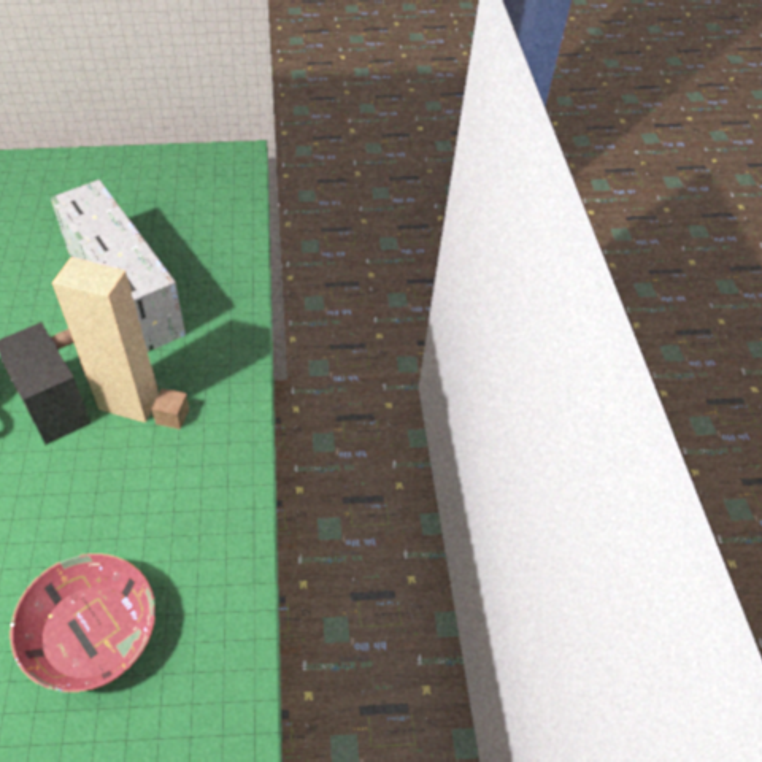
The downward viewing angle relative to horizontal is 52 deg.
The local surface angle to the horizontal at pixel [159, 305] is 90 deg.
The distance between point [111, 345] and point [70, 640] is 269 millimeters.
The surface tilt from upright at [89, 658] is 90 deg.
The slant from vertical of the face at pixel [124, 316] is 0 deg.
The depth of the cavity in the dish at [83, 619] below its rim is 27 millimeters.
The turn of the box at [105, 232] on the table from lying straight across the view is 55 deg.
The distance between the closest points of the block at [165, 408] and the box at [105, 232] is 77 millimeters.
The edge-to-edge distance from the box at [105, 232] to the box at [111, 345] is 44 millimeters.
